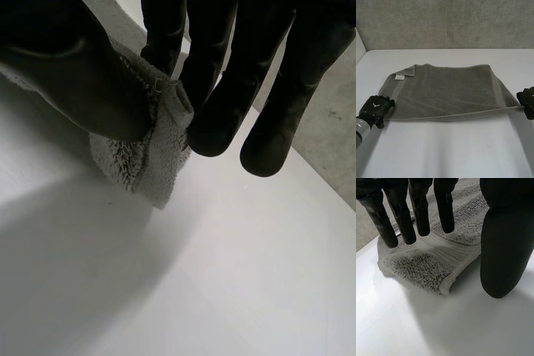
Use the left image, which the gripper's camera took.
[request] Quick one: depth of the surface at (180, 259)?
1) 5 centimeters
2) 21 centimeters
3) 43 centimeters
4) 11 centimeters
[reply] 2
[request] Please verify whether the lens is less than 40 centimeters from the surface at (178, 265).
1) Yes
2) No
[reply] 1
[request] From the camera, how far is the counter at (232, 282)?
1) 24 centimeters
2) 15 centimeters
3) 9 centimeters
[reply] 1
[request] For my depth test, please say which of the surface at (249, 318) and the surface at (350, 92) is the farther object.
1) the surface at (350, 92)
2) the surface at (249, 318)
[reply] 1
